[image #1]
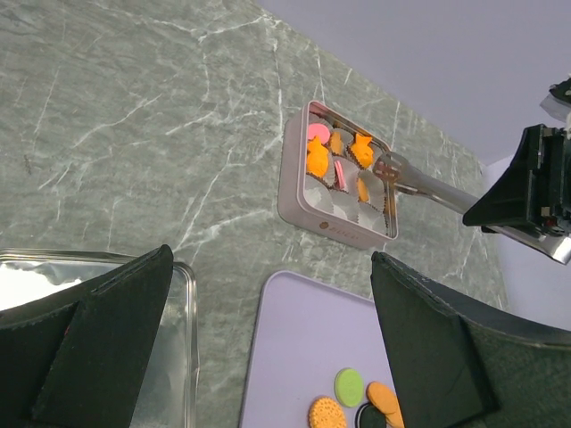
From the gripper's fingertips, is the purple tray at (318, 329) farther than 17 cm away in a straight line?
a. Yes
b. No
a
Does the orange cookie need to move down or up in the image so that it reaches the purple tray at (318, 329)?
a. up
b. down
a
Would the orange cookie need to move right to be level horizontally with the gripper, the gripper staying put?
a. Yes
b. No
b
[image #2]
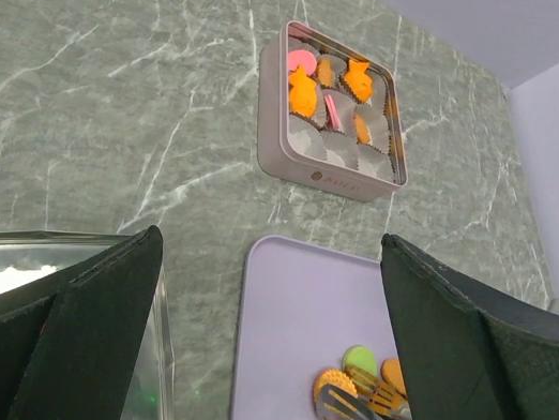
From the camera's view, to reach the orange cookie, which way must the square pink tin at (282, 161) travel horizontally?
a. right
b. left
a
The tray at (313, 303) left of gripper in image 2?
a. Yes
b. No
b
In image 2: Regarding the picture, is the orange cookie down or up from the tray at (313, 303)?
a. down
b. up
a
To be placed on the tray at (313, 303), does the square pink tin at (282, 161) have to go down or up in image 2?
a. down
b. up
a
